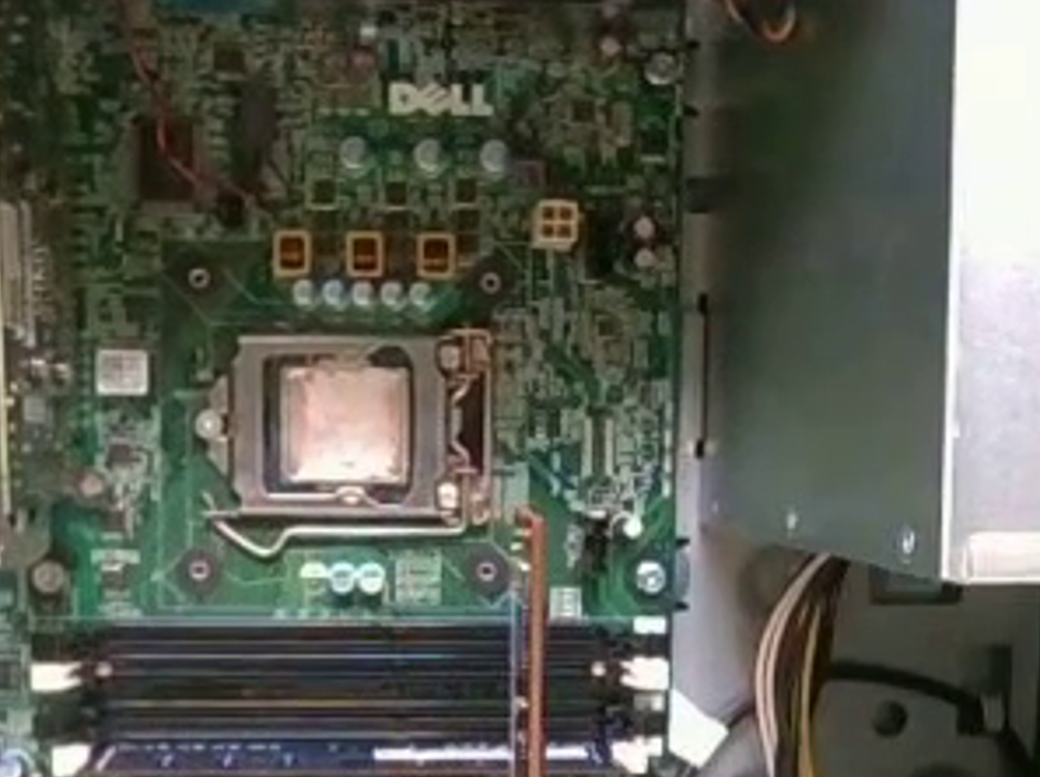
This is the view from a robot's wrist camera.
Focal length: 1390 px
Question: Going by the photo, to move the motherboard at (180, 323) to where the square silver processor chip at (344, 407) is, would you go right or left? Format: JSON
Answer: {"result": "right"}

Question: is a 6 centimeters opening between the fingers too small for the square silver processor chip at (344, 407)? Format: JSON
Answer: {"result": false}

